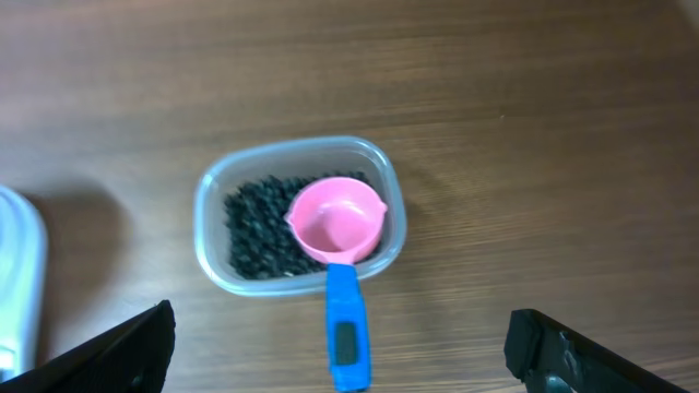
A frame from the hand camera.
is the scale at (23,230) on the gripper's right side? No.
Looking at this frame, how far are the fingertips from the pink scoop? 219 mm, roughly.
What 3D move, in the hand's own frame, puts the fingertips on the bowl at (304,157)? Move 37 mm left, 25 mm down and 217 mm forward.
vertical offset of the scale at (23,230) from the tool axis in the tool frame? Go 92 mm down.
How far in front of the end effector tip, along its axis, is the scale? Something like 206 mm.
